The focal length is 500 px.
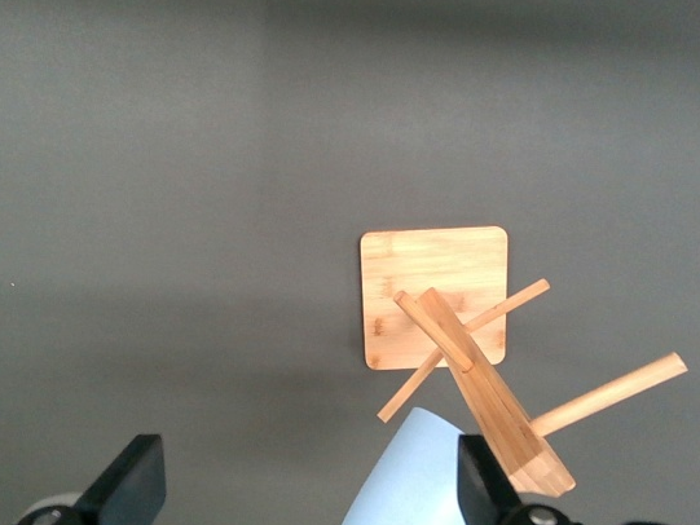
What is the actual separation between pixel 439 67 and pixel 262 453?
49.0cm

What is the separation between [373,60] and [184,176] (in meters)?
0.24

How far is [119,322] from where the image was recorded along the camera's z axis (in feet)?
1.89

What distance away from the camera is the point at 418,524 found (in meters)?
0.26

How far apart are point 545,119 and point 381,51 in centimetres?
19.0

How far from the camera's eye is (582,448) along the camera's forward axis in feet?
2.02

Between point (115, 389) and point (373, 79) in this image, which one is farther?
point (115, 389)

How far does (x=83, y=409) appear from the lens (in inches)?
23.33

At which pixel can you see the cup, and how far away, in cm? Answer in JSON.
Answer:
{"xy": [414, 507], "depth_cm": 26.5}

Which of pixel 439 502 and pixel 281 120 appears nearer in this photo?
pixel 439 502

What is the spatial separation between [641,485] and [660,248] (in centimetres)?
29.9

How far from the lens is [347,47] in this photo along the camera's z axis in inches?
20.82

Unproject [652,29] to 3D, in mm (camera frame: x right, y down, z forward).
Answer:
(314, -242, 532)

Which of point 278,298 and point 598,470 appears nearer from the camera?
point 278,298

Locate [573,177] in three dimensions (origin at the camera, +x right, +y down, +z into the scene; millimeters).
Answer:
(245, -93, 557)

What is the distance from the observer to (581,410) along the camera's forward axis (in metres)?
0.26

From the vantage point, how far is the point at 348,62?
53.2 centimetres

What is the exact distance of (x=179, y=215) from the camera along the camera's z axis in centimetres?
55.5
